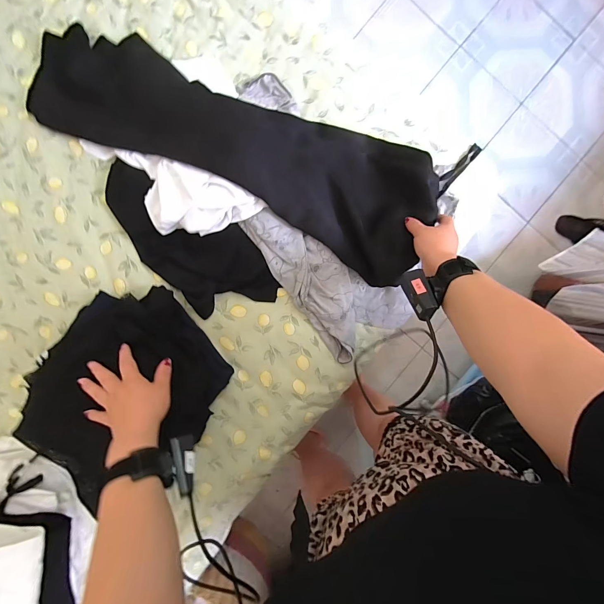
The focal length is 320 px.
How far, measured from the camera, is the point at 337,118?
0.57 meters

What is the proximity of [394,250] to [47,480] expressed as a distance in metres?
0.69

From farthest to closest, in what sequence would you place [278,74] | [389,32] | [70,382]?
[389,32] > [278,74] > [70,382]

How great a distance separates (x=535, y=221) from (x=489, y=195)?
0.19 m

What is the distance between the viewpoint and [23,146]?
0.55 meters

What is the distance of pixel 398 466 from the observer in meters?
0.43

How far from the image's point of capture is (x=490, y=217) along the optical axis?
1.10m

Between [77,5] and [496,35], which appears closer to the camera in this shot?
[77,5]

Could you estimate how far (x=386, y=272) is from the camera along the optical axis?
1.842 ft

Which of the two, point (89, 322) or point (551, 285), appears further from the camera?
point (551, 285)

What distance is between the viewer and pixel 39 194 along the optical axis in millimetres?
557

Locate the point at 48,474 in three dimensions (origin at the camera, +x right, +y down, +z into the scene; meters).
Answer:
(-0.414, 0.281, 0.536)

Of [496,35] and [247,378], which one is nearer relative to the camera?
[247,378]

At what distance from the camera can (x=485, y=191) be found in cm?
109.0

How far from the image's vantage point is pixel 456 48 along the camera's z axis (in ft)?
3.38

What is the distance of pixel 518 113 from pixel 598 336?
78.5 centimetres

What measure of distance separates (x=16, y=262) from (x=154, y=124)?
341 millimetres

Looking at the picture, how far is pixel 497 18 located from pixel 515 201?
0.60 metres

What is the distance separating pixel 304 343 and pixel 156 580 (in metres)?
0.36

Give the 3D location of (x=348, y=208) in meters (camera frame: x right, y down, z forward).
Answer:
(0.081, -0.163, 0.549)

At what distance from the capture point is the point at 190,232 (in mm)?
537

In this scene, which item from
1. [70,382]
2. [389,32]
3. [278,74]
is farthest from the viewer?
[389,32]

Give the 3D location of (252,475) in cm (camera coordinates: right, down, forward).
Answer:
(-9.1, 31.6, 59.5)
